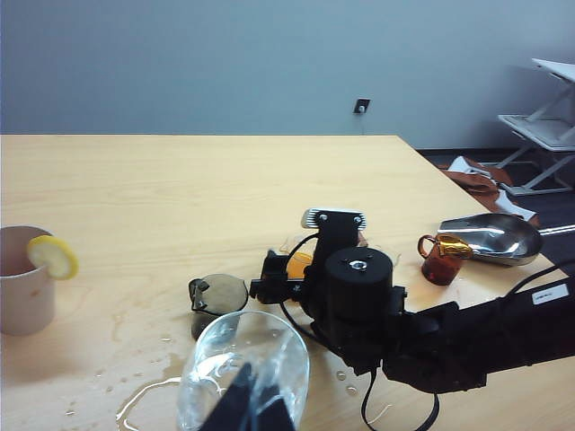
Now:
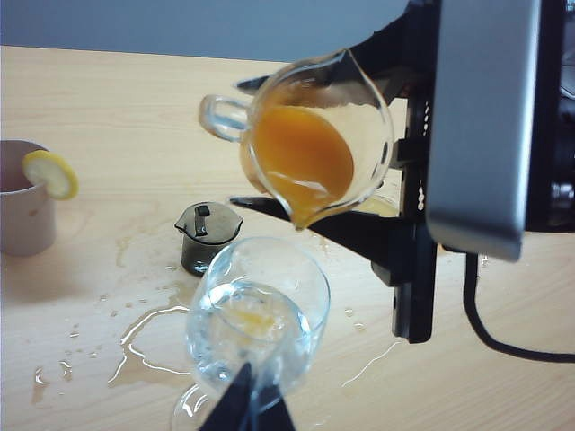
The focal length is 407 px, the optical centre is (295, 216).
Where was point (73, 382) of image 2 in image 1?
out of view
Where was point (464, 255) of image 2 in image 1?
hidden
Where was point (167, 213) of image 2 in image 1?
[161, 285]
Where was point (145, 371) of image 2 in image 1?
out of view
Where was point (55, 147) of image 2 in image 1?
[55, 228]
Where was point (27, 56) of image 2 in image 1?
[29, 142]
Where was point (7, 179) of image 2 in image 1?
[9, 263]
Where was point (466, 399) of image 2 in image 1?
out of view
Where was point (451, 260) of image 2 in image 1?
hidden
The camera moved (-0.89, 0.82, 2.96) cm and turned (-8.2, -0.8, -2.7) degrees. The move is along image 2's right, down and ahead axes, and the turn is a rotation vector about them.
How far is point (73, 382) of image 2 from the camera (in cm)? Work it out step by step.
Match in image 1: out of view, so can't triangulate
Depth by eye: about 33.3 cm
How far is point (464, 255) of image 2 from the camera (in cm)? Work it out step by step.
Match in image 1: hidden, so can't triangulate
Depth by eye: about 57.1 cm
